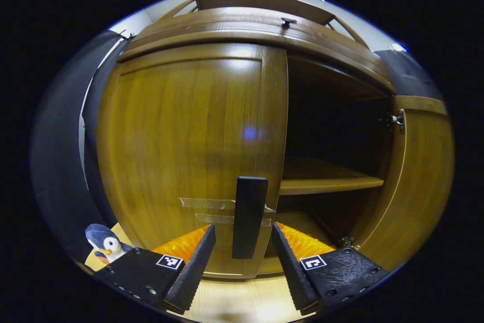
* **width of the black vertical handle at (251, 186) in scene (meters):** 0.029
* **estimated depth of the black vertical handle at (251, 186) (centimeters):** 13.0
